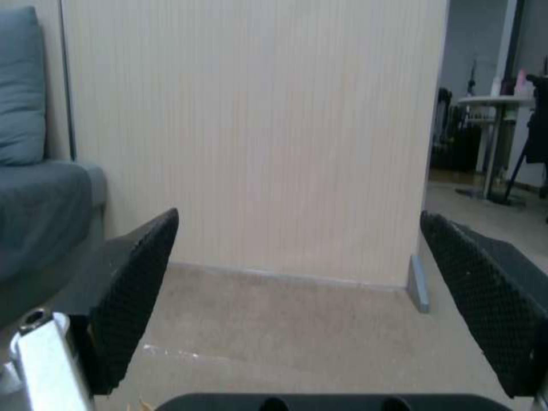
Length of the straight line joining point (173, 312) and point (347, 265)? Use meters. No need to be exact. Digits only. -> 0.67
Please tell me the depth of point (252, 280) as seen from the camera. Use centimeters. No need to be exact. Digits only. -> 110
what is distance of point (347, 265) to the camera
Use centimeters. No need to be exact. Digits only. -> 113
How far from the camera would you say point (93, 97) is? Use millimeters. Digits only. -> 1049
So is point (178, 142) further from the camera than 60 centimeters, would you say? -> yes
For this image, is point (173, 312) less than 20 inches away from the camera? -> no
